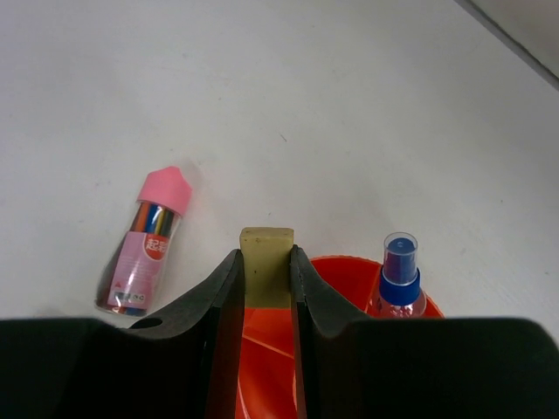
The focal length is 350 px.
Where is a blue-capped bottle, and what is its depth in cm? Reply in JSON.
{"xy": [398, 298], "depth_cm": 19.0}
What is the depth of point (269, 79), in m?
0.369
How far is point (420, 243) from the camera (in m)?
0.319
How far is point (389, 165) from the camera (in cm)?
34.1
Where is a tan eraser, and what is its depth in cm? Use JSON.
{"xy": [266, 246], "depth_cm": 13.5}
